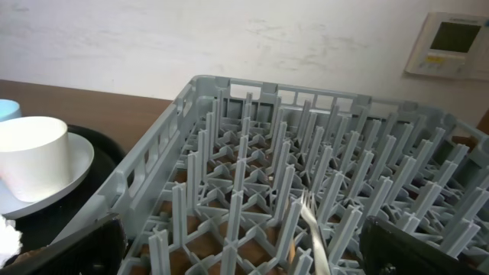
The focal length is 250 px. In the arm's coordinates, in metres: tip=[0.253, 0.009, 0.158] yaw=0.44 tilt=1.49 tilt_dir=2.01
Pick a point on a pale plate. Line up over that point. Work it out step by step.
Pale plate: at (16, 208)
Going straight down, the gripper lands: below the picture
Error right in the picture ≈ -0.242 m
Error up in the picture ≈ 0.133 m
Picture right, in the arm's axes = (cos(yaw), sin(yaw)) = (cos(0.44), sin(0.44)) = (0.905, 0.426)
Picture up, in the arm's axes = (-sin(yaw), cos(yaw)) = (-0.426, 0.905)
Move = error right × picture right + error up × picture up = -0.242 × (0.905, 0.426) + 0.133 × (-0.426, 0.905) = (-0.276, 0.017) m
New position = tip + move = (0.253, 0.009) + (-0.276, 0.017) = (-0.023, 0.026) m
Distance to move = √((-0.276)² + 0.017²) = 0.277 m
Lined up to begin with (within 0.02 m)? 0.277 ≥ 0.02, so no
